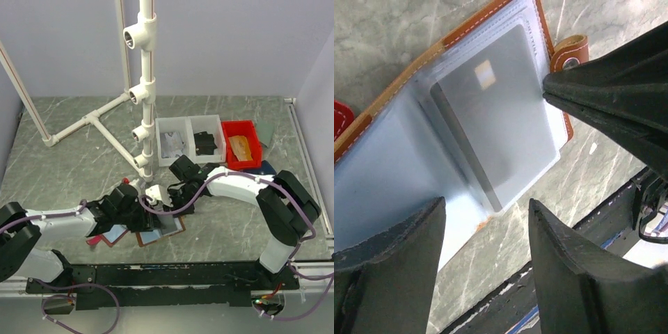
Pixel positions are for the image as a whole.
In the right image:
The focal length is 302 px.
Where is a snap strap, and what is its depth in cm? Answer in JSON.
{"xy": [570, 52], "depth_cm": 16.0}
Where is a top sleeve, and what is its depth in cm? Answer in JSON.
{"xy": [378, 174], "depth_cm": 10.7}
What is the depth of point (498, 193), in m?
0.166
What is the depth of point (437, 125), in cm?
12.6
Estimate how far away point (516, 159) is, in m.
0.165
